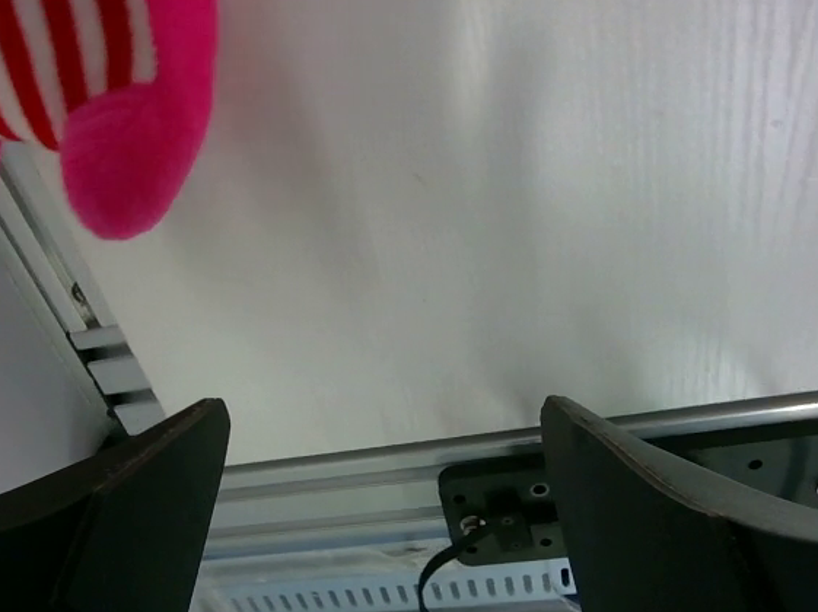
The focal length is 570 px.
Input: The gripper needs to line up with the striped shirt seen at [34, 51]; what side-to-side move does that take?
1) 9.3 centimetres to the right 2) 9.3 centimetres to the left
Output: 2)
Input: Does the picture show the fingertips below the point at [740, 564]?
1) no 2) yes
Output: 1)
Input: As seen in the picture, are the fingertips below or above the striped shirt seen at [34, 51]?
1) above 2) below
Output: 2)
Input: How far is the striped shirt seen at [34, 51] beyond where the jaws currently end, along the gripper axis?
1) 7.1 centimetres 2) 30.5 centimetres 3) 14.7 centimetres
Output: 1)
